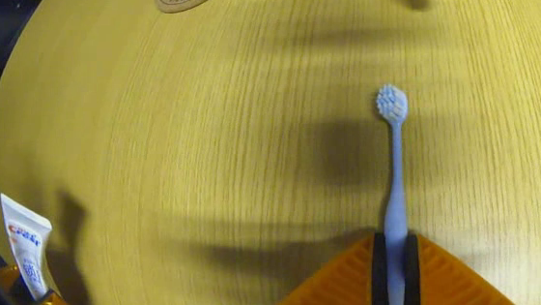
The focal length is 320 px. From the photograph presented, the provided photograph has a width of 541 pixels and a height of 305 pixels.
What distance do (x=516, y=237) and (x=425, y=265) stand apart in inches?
2.40

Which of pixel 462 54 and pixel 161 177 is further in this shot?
pixel 161 177

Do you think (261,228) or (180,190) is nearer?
(261,228)

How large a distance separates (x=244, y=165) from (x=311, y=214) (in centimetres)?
4.9

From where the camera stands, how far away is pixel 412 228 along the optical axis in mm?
138

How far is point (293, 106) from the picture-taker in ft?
0.580

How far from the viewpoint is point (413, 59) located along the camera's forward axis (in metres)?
0.158

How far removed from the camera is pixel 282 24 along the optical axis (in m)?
0.196

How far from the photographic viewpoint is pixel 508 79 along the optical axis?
0.437 feet

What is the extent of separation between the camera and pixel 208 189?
0.600 feet

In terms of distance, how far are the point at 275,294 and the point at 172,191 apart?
0.301 feet

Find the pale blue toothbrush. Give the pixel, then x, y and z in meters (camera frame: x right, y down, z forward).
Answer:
(393,158), at (0.062, 0.004, 0.148)

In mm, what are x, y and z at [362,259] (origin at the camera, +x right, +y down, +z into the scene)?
(34, 52, 119)

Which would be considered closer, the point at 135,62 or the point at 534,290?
the point at 534,290

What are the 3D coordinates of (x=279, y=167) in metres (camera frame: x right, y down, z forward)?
(0.005, 0.009, 0.170)

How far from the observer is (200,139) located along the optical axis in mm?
193

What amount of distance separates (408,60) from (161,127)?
16.9 centimetres

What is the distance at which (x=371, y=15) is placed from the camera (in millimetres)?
175
